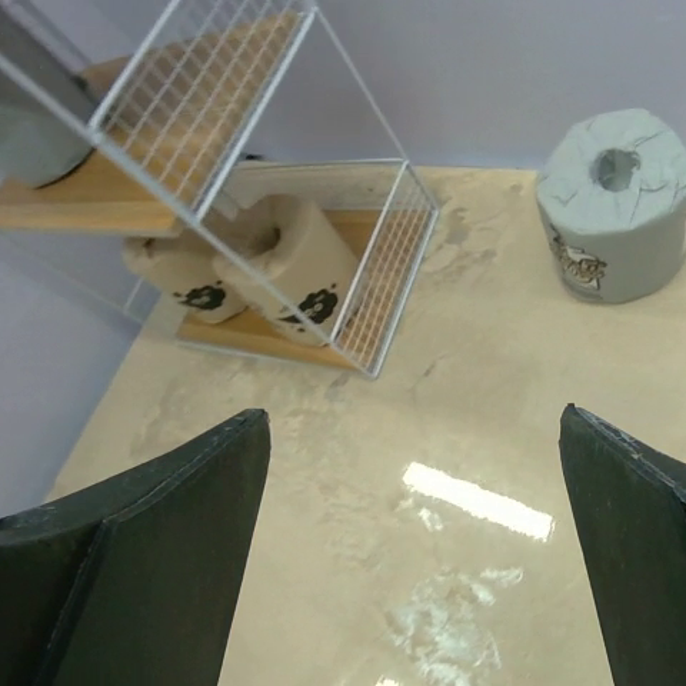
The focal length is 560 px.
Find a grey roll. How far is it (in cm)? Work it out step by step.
Pixel: (616, 182)
Edge pixels: (598, 115), (643, 295)
Apparent span = √((643 − 598)² + (295 − 115)²) = 186 px
Real span ≈ 14.3 cm
Distance from the camera = focal length × real span ÷ apparent span = 560 × 14.3 ÷ 186 = 43.1 cm
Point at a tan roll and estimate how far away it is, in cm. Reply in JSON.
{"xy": [306, 260], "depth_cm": 49.2}
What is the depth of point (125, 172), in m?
0.40
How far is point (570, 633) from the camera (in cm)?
38.3
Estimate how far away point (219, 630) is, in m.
0.11
